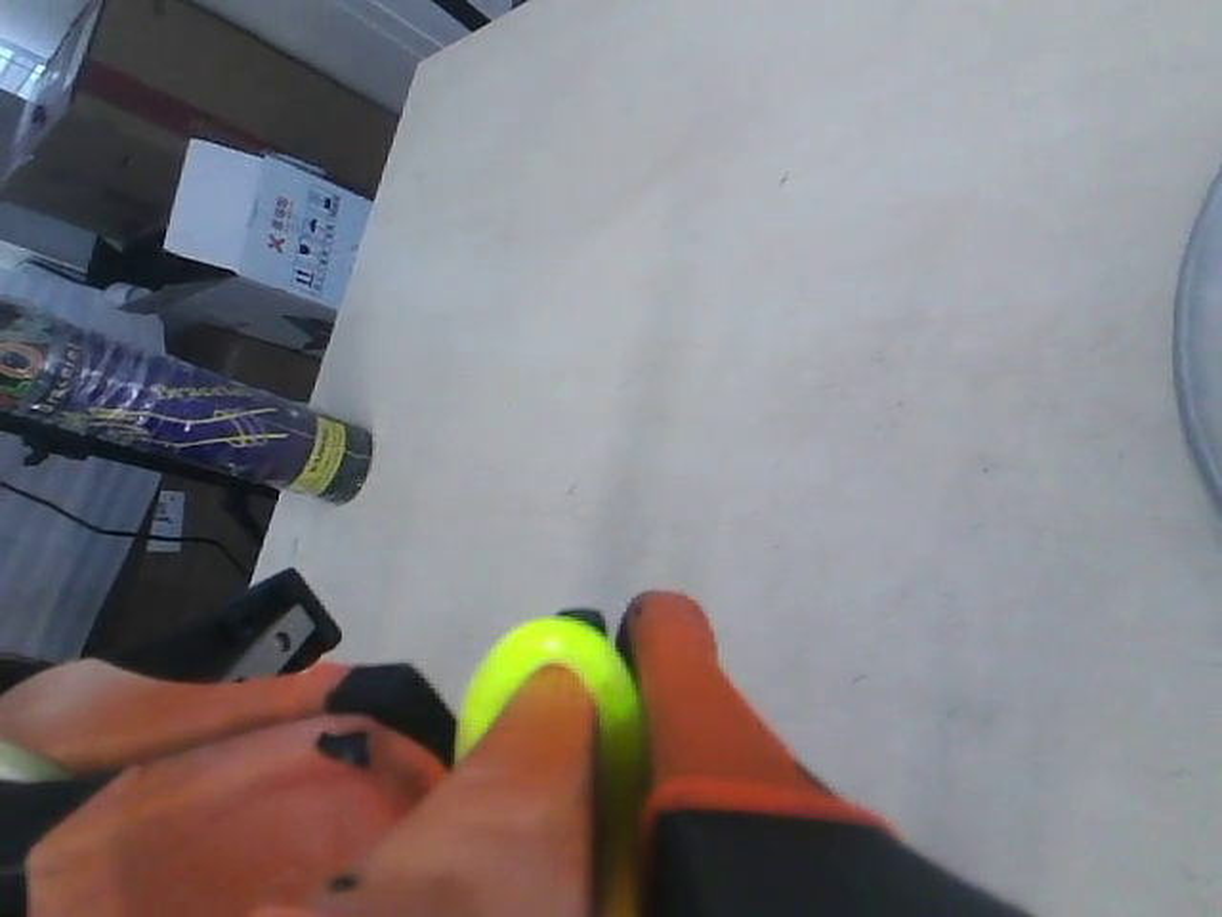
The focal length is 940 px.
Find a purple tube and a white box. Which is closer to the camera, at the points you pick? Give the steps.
Purple tube: at (193, 430), depth ≈ 62.5 cm
White box: at (270, 218), depth ≈ 162.2 cm
Comparison: 62.5 < 162.2
Closer: purple tube
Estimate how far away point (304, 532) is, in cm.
77.2
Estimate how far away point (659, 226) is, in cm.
54.5
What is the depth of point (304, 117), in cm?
188.9
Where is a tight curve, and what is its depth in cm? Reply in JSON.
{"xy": [568, 660], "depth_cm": 9.9}
